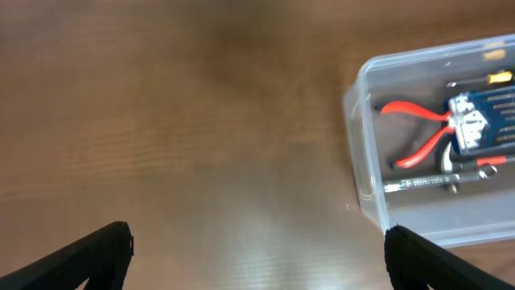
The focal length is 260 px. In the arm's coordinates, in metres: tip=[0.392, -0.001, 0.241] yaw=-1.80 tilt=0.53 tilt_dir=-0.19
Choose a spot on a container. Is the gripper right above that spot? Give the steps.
Container: pixel (467, 217)
Where the gripper would land: (263, 185)
Error right in the image ≈ 0.266 m
Error up in the image ≈ -0.040 m
Image right, in the arm's axes = (cos(yaw), sin(yaw)) = (cos(-1.80), sin(-1.80)) = (-0.227, -0.974)
Image up, in the arm's axes = (-sin(yaw), cos(yaw)) = (0.974, -0.227)
Move = error right · image right + error up · image up = 0.266 · (-0.227, -0.974) + (-0.040) · (0.974, -0.227) = (-0.099, -0.250) m
Goal = tip + move = (0.392, -0.001) + (-0.099, -0.250) = (0.293, -0.251) m
Length of the move = √((-0.099)² + (-0.250)²) = 0.269 m
Lined up (within 0.02 m)? 0.269 ≥ 0.02, so no
